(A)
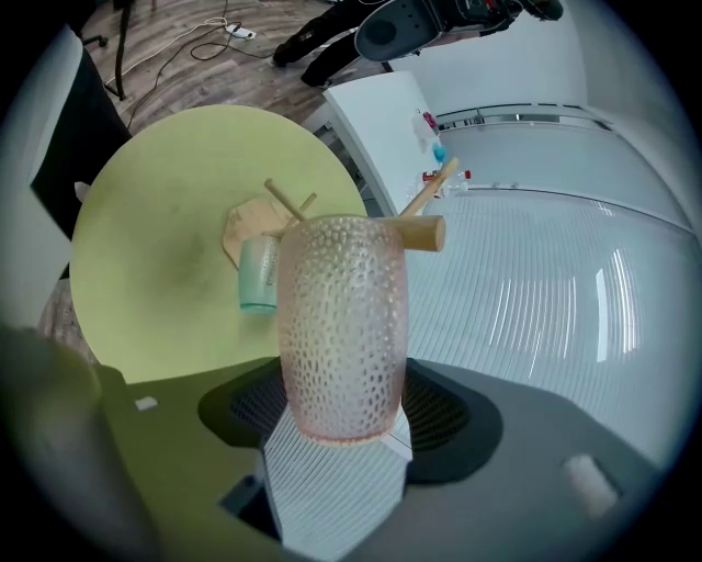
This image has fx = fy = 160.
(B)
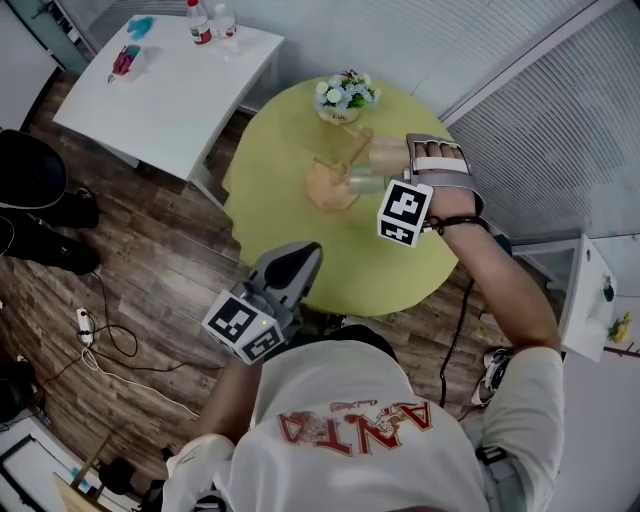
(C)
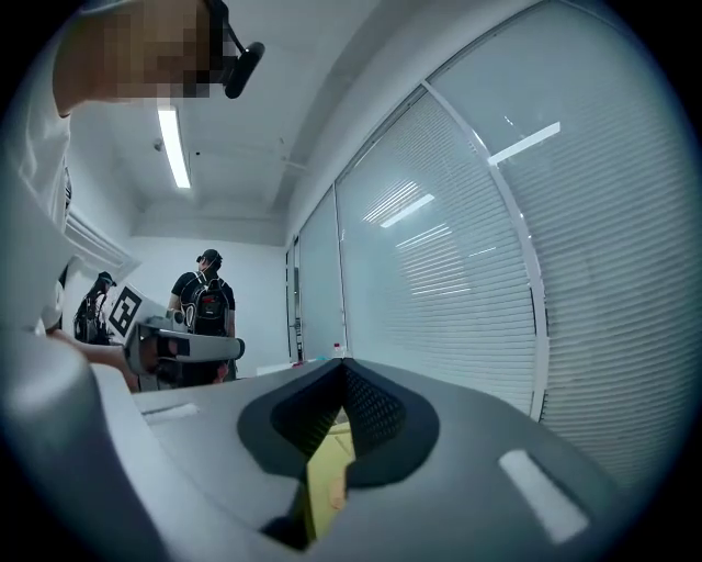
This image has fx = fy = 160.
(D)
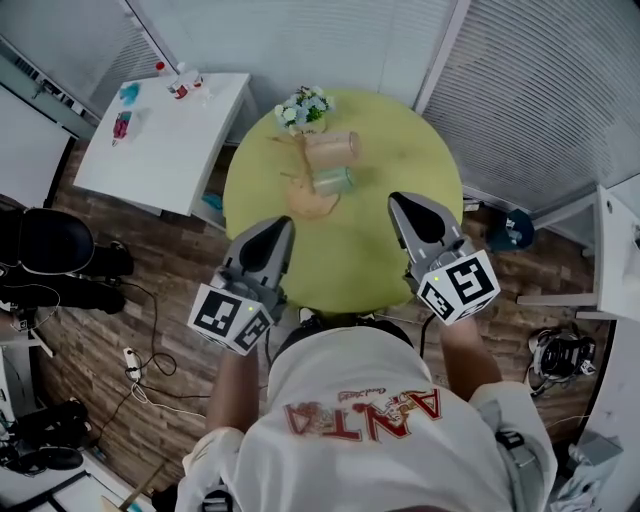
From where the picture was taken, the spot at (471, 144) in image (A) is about 0.867 m away.
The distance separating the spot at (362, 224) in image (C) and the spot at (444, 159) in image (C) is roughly 0.626 m.
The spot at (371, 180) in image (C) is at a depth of 1.019 m.
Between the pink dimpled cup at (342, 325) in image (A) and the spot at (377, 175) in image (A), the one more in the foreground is the pink dimpled cup at (342, 325) in image (A).
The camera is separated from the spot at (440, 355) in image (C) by 0.599 m.
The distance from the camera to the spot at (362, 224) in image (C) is 1.088 m.
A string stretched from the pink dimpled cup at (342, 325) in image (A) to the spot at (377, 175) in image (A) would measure 0.551 m.
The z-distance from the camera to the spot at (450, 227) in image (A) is 0.651 m.
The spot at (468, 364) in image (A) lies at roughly 0.375 m from the camera.
